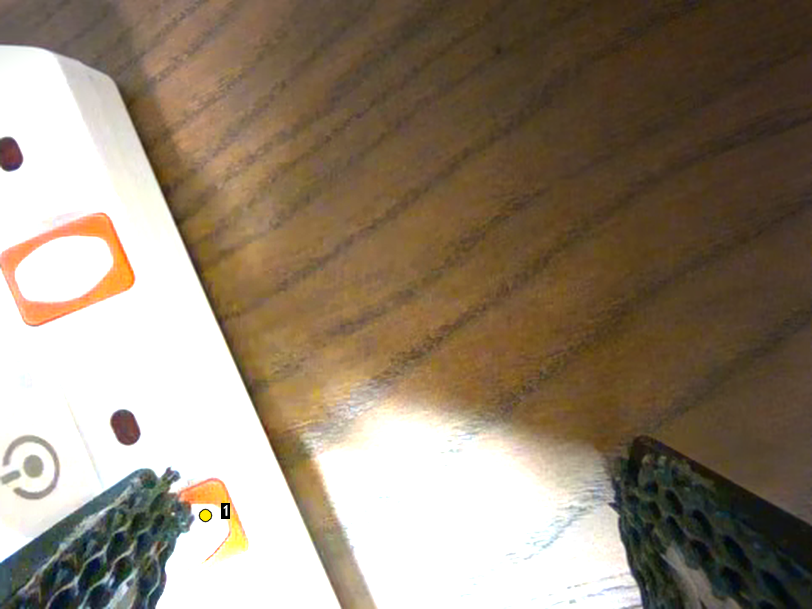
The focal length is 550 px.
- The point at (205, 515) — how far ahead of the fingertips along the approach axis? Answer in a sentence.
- That'd be 5 mm.
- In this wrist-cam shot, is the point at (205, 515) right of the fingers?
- No.
